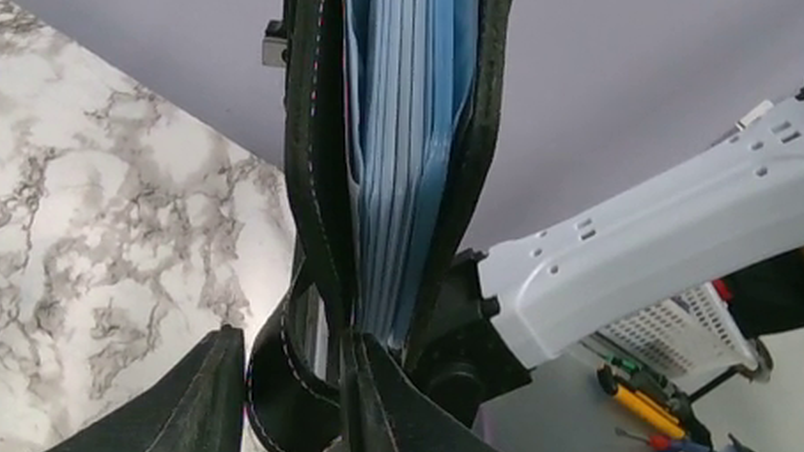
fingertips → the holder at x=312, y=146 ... 59 mm
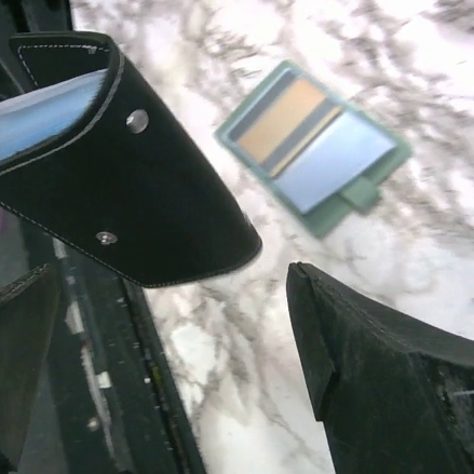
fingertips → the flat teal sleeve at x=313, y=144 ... 266 mm
